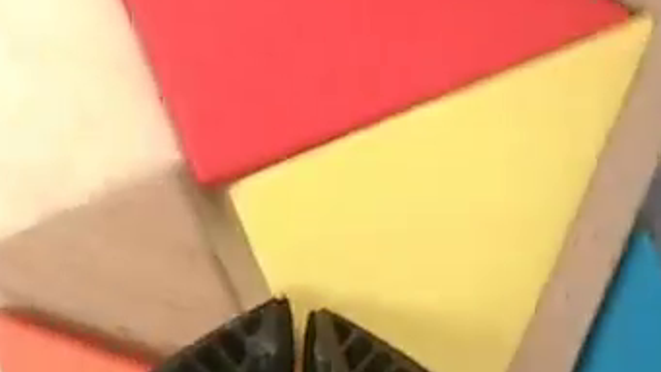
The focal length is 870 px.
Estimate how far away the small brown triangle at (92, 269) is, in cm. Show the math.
True span ~ 2.1 cm
Opposite edges: (68, 209), (122, 344)
Apparent span = sqrt((122 - 68)**2 + (344 - 209)**2) = 145 px
Depth = focal length * true span / apparent span = 870 * 2.1 / 145 = 12.6 cm
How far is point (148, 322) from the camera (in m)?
0.128
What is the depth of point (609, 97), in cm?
13.2
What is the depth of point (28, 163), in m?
0.125
